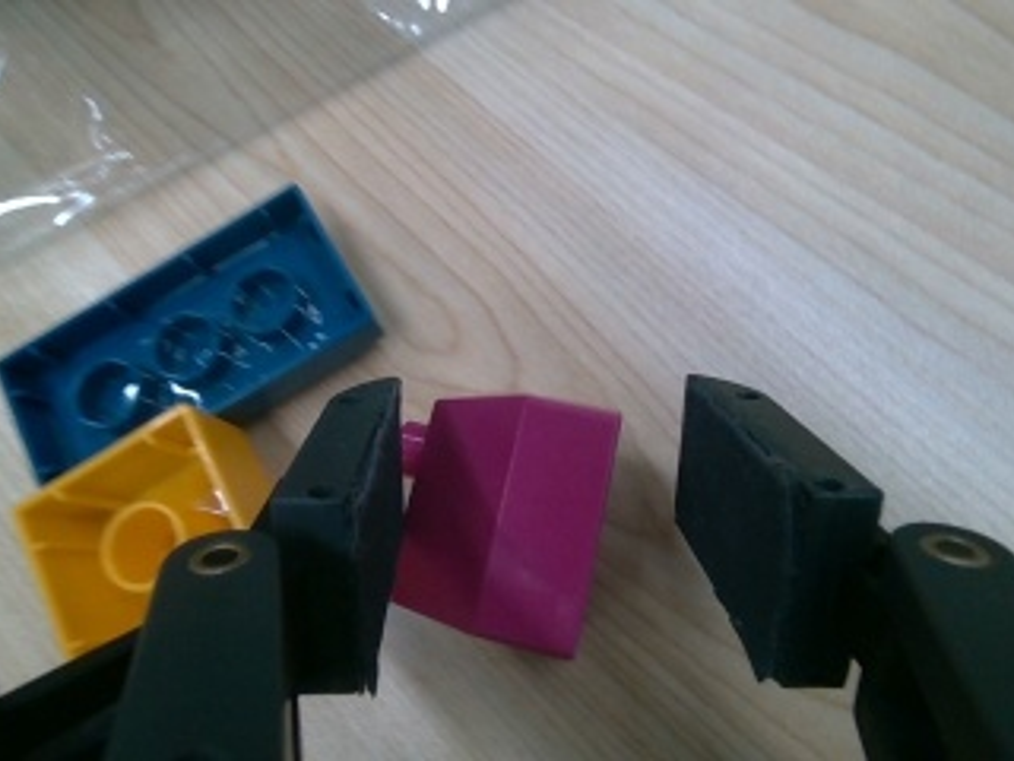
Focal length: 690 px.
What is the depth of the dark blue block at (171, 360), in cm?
12.1
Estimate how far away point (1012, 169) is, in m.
0.124
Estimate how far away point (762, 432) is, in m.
0.079
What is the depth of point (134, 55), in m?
0.155
